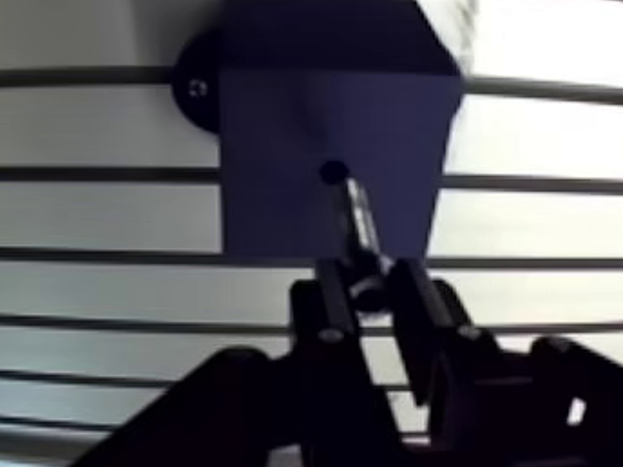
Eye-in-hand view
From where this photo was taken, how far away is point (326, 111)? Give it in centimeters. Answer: about 21.4 centimetres
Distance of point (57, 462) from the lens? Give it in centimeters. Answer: about 43.6 centimetres
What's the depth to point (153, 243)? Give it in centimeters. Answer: about 33.4 centimetres
